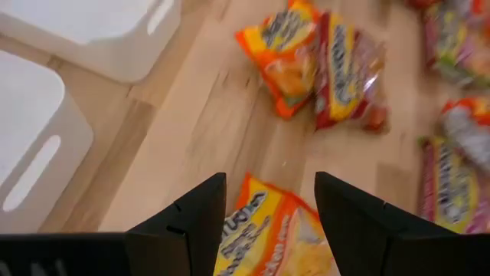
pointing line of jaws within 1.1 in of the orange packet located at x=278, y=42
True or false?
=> False
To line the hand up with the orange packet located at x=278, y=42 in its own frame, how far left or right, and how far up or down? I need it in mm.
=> 25 mm to the right; 64 mm up
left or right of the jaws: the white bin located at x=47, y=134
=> Left
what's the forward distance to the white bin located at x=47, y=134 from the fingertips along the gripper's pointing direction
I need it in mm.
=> Roughly 70 mm
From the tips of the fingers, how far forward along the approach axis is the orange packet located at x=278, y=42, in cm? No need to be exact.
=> Roughly 22 cm
